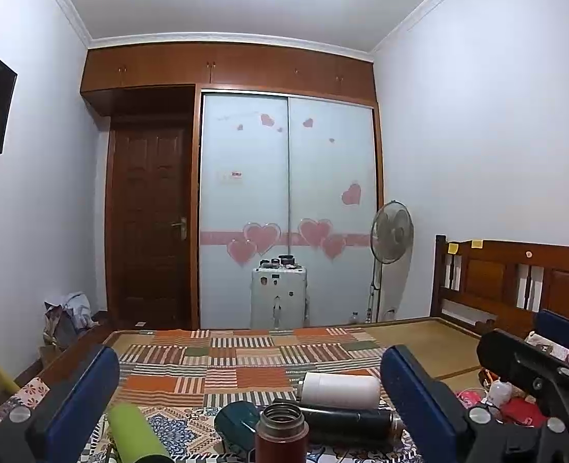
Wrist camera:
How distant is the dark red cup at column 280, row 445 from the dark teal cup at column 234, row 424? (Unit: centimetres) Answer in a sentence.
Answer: The segment joining the dark teal cup at column 234, row 424 and the dark red cup at column 280, row 445 has a length of 13.2 centimetres.
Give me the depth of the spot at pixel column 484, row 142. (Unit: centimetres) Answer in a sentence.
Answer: Along the camera's viewing axis, the spot at pixel column 484, row 142 is 143.1 centimetres out.
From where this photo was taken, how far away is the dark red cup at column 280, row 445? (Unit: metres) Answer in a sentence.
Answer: The dark red cup at column 280, row 445 is at a depth of 0.273 metres.
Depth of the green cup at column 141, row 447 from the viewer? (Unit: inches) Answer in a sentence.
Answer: The camera sees the green cup at column 141, row 447 at a depth of 11.3 inches.
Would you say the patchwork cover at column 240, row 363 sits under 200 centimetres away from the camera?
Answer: yep
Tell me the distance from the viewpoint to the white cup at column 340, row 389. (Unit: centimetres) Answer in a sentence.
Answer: The distance between the lens and the white cup at column 340, row 389 is 46.6 centimetres.
